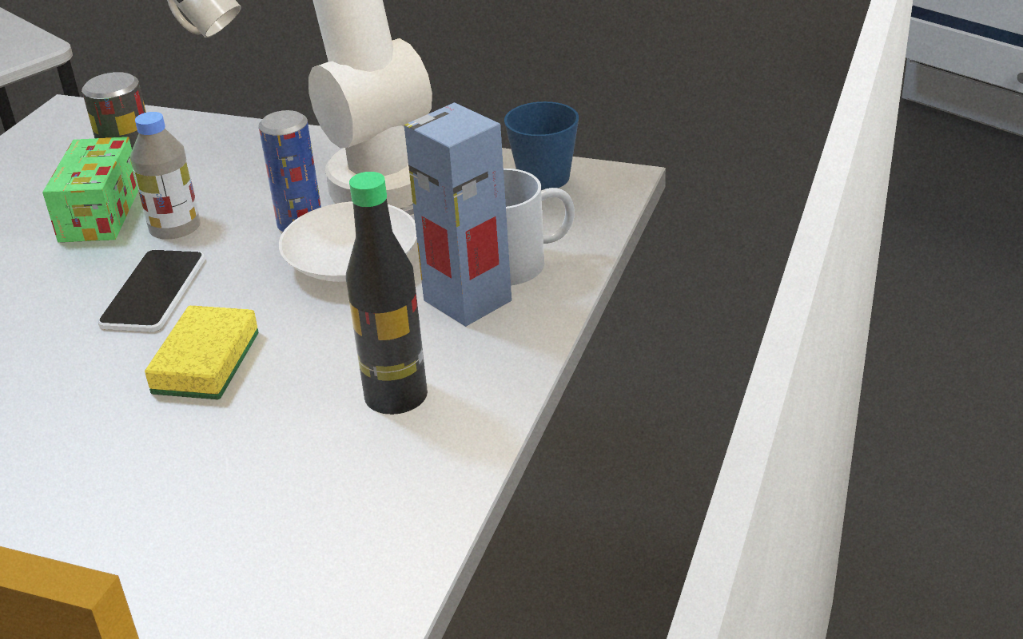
Query: Looking at this photo, is pixel (x=580, y=112) or the phone at (x=152, y=291) farther from where the picture was taken?
Result: pixel (x=580, y=112)
Query: Tell me the distance from the camera to the bottle at (x=384, y=304). Give it in m.
Result: 1.13 metres
Query: Tell me the distance from the viewpoint to pixel (x=158, y=303). Give it in m.
Result: 1.36 metres
Query: I'm wondering how far the box at (x=459, y=212) is from pixel (x=298, y=193). Give it in m.
Result: 0.28 metres
